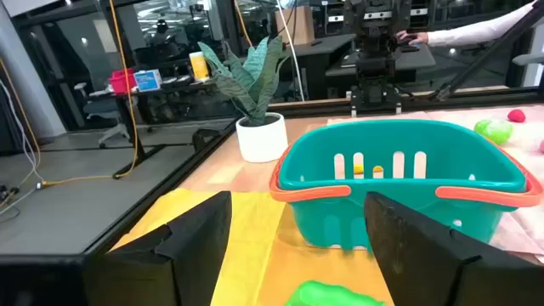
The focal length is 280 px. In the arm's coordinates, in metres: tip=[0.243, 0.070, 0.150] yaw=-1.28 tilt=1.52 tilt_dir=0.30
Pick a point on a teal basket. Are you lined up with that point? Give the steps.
Teal basket: at (473, 187)
Where the gripper would land, going straight down: below the image
Offset right in the image ≈ 0.130 m
Offset up in the image ≈ 0.085 m
Image right, in the arm's axes = (cos(yaw), sin(yaw)) = (cos(-1.28), sin(-1.28)) = (0.287, -0.958)
Image up, in the arm's axes = (-sin(yaw), cos(yaw)) = (0.958, 0.287)
Move = offset right × image right + offset up × image up = 0.130 × (0.287, -0.958) + 0.085 × (0.958, 0.287) = (0.119, -0.100) m
New position = tip + move = (0.243, 0.070) + (0.119, -0.100) = (0.362, -0.030) m
Distance to move = √(0.119² + (-0.100)²) = 0.155 m
Lined up (within 0.02 m)? 0.155 ≥ 0.02, so no
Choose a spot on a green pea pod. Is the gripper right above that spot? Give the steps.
Green pea pod: at (316, 293)
Where the gripper would land, going straight down: below the image
Offset right in the image ≈ 0.004 m
Offset up in the image ≈ 0.070 m
Image right, in the arm's axes = (cos(yaw), sin(yaw)) = (cos(-1.28), sin(-1.28)) = (0.287, -0.958)
Image up, in the arm's axes = (-sin(yaw), cos(yaw)) = (0.958, 0.287)
Move = offset right × image right + offset up × image up = 0.004 × (0.287, -0.958) + 0.070 × (0.958, 0.287) = (0.068, 0.016) m
New position = tip + move = (0.243, 0.070) + (0.068, 0.016) = (0.311, 0.086) m
Distance to move = √(0.068² + 0.016²) = 0.070 m
Lined up (within 0.02 m)? 0.070 ≥ 0.02, so no
